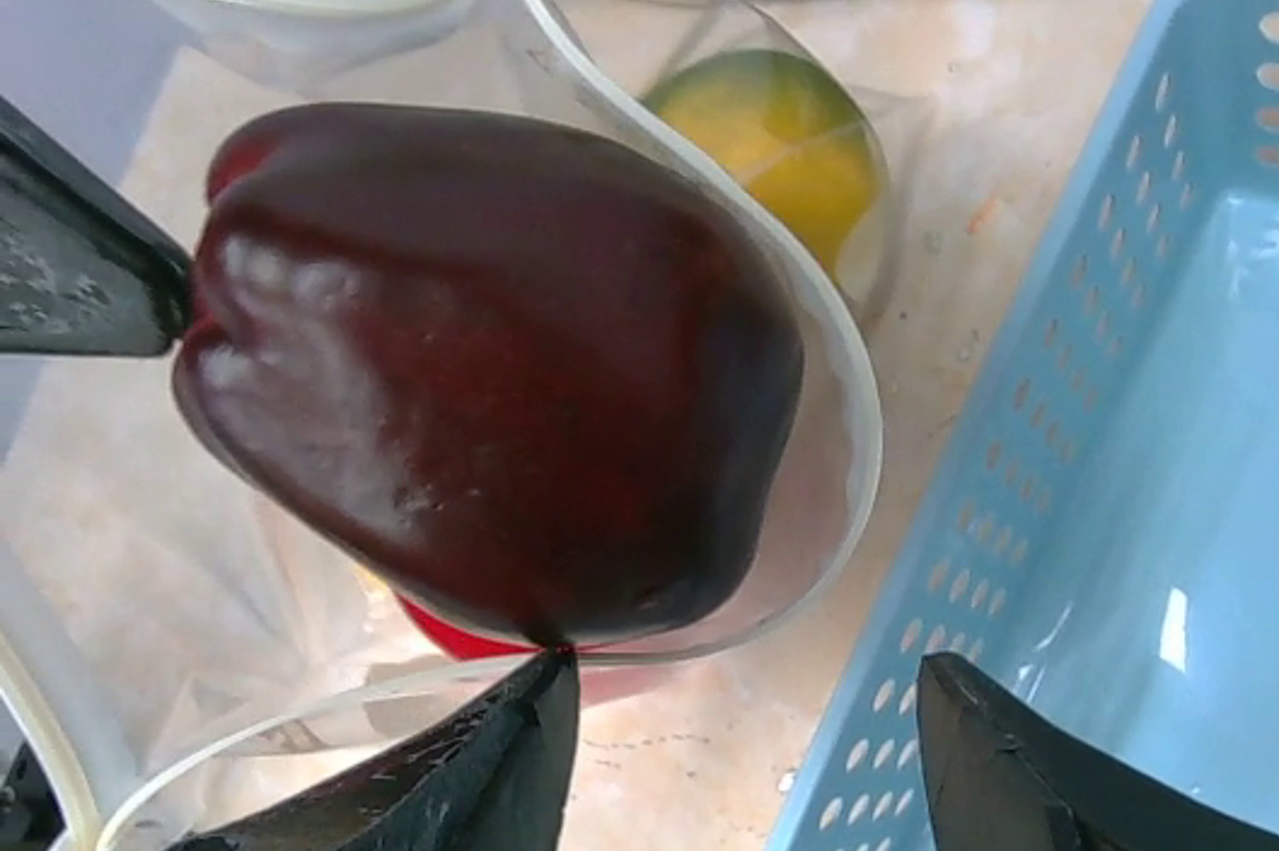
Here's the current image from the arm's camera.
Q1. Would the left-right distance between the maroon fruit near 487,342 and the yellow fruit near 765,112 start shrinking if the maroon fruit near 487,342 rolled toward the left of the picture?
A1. no

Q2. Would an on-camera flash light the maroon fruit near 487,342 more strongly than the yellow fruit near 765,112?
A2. yes

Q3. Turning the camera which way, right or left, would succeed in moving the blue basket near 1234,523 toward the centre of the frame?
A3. right

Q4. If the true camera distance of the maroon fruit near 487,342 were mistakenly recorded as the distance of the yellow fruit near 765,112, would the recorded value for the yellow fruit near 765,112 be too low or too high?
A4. too low

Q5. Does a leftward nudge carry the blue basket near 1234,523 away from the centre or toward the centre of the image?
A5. toward the centre

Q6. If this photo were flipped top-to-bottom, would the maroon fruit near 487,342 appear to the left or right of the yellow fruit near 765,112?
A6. left

